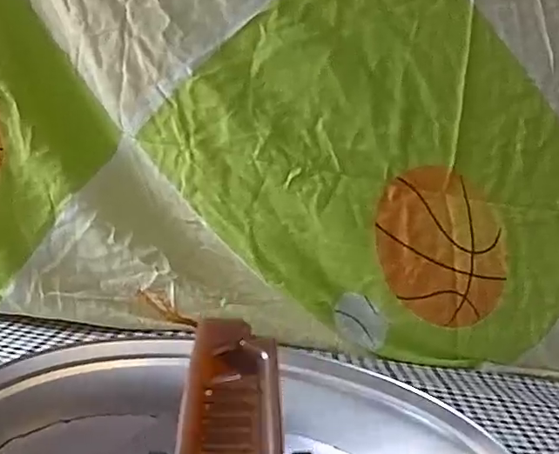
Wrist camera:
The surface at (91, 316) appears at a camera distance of 51.2 cm.
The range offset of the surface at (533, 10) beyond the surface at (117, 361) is 19.4 cm.
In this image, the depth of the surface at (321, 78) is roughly 48.9 cm.
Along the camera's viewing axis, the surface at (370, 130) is 49.9 cm out.
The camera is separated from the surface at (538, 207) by 51.9 cm.
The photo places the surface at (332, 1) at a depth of 48.4 cm.
